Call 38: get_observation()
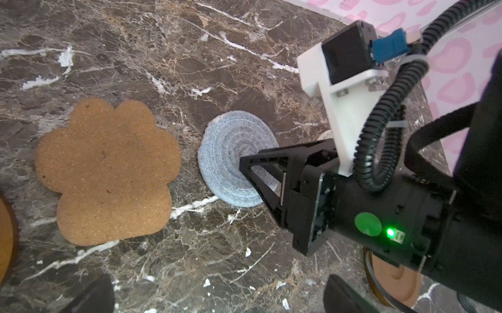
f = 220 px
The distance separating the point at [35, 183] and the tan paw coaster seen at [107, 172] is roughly 53 millimeters.
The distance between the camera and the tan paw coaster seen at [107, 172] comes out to 175 millimeters.
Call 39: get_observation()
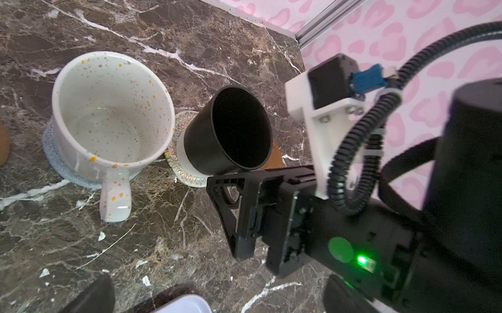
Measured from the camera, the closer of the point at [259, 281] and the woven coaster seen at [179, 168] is the woven coaster seen at [179, 168].
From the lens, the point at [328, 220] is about 156 millimeters away.
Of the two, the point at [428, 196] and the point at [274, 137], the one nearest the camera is the point at [428, 196].
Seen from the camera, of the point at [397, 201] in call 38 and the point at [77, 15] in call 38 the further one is the point at [77, 15] in call 38.
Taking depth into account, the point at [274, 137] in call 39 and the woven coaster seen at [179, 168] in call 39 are 226 millimeters apart.
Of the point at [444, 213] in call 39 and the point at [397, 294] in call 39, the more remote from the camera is the point at [397, 294] in call 39.
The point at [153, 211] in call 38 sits 187 millimeters from the camera.
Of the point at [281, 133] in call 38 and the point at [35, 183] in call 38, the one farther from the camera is the point at [281, 133] in call 38.
